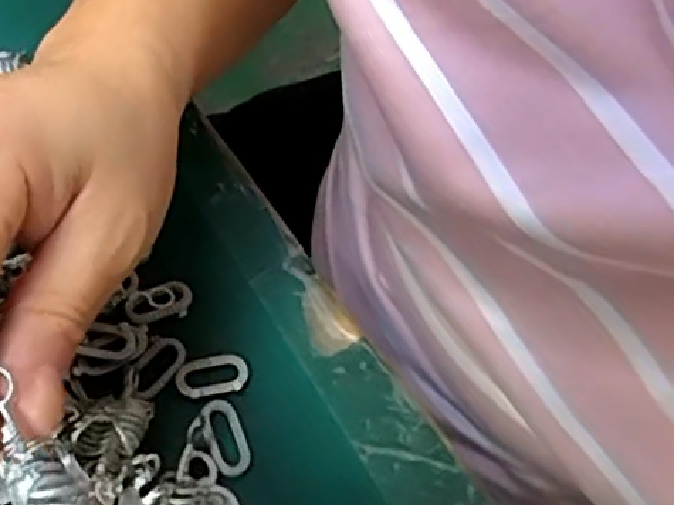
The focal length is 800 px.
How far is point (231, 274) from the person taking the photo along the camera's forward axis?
29.7 centimetres

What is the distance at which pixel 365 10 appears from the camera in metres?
0.239

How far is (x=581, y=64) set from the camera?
0.210 metres

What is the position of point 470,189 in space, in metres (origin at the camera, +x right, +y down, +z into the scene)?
(0.035, -0.017, 0.224)

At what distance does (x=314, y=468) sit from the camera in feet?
0.889

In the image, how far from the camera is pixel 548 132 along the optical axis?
218 millimetres

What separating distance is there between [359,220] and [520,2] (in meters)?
0.178

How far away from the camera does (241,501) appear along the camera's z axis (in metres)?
0.261

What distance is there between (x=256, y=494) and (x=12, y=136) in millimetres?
146

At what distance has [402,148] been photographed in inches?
9.34

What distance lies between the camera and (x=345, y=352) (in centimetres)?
29.0

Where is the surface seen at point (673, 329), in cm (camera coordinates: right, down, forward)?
(8.2, 1.8, 21.9)

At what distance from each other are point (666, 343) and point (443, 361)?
0.129m

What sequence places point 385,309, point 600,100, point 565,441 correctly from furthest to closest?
point 385,309
point 565,441
point 600,100

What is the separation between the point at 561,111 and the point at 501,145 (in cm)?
1.7

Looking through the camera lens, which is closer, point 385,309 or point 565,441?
point 565,441

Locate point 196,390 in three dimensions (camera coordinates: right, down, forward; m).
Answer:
(-0.048, 0.047, 0.274)

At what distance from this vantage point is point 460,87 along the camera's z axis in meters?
0.229

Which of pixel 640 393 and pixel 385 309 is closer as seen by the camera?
pixel 640 393

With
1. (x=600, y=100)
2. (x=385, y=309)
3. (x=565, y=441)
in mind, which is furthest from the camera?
(x=385, y=309)

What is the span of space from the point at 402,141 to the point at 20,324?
0.390ft
